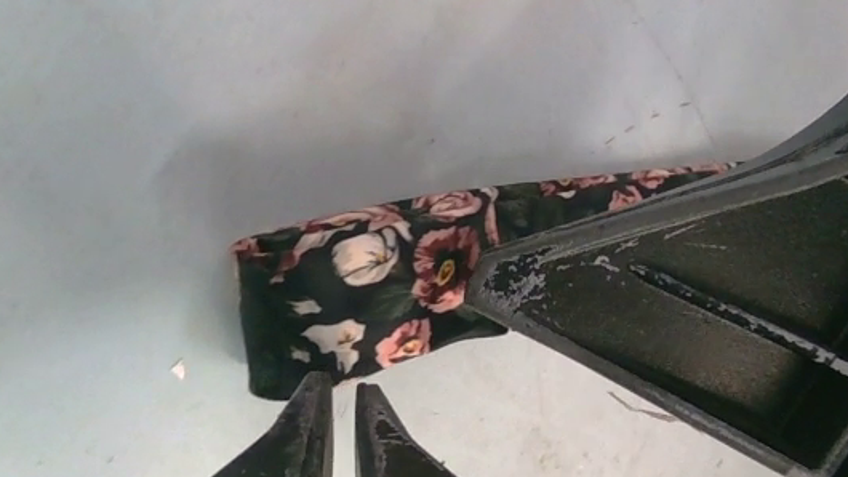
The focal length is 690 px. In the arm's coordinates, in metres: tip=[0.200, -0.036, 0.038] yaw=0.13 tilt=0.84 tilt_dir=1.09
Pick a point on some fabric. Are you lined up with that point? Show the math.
Fabric: at (356, 276)
Where the gripper would land, going straight down: (263, 359)
Gap right in the image ≈ 0.009 m
Gap up in the image ≈ 0.025 m
Image right, in the arm's axes = (cos(yaw), sin(yaw)) = (cos(0.13), sin(0.13)) = (0.992, 0.130)
Image up, in the arm's axes = (-sin(yaw), cos(yaw)) = (-0.130, 0.992)
Move = gap right × image right + gap up × image up = 0.009 × (0.992, 0.130) + 0.025 × (-0.130, 0.992) = (0.006, 0.026) m
Goal = tip + move = (0.200, -0.036) + (0.006, 0.026) = (0.206, -0.010) m
Length of the move = √(0.006² + 0.026²) = 0.027 m
Lined up (within 0.02 m)? 0.027 ≥ 0.02, so no
